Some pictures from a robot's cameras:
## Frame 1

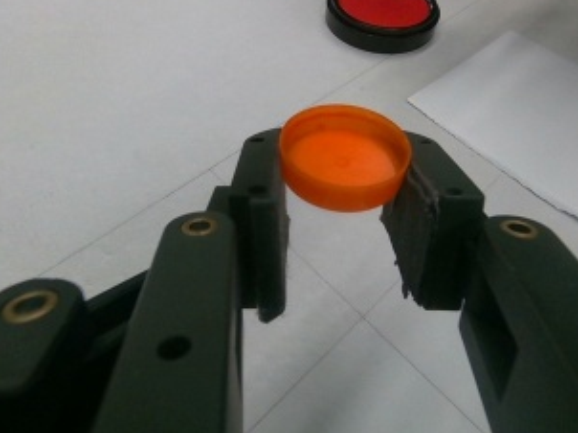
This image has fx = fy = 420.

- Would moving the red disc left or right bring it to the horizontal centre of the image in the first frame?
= left
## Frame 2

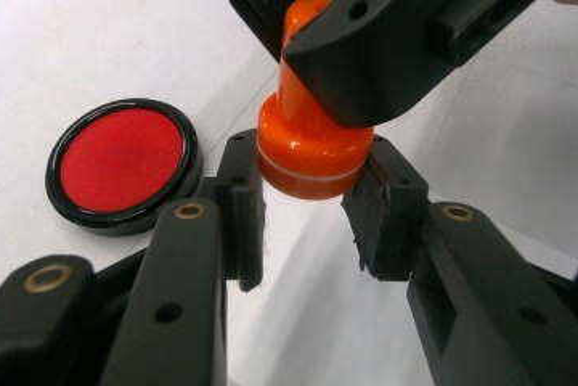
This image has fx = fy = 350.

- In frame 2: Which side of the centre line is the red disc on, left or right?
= left
